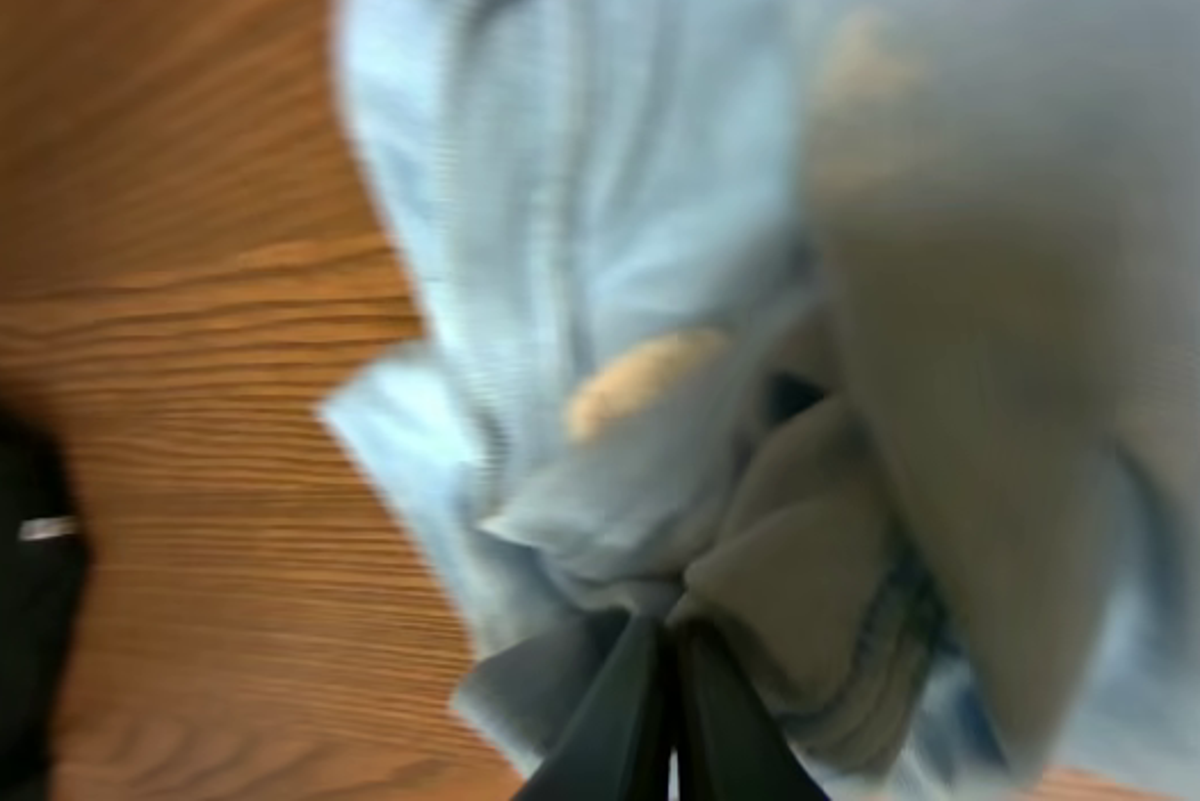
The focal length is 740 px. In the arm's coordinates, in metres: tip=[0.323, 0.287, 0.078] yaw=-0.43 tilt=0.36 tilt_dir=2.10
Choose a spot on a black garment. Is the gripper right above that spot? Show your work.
Black garment: at (17, 546)
Spot straight below the gripper: (781, 452)
Error right in the image ≈ -0.266 m
Error up in the image ≈ -0.058 m
Image right, in the arm's axes = (cos(yaw), sin(yaw)) = (cos(-0.43), sin(-0.43)) = (0.909, -0.417)
Image up, in the arm's axes = (-sin(yaw), cos(yaw)) = (0.417, 0.909)
Move = error right · image right + error up · image up = -0.266 · (0.909, -0.417) + (-0.058) · (0.417, 0.909) = (-0.266, 0.058) m
Goal = tip + move = (0.323, 0.287) + (-0.266, 0.058) = (0.057, 0.345) m
Distance to move = √((-0.266)² + 0.058²) = 0.272 m
Lined up (within 0.02 m)? 0.272 ≥ 0.02, so no
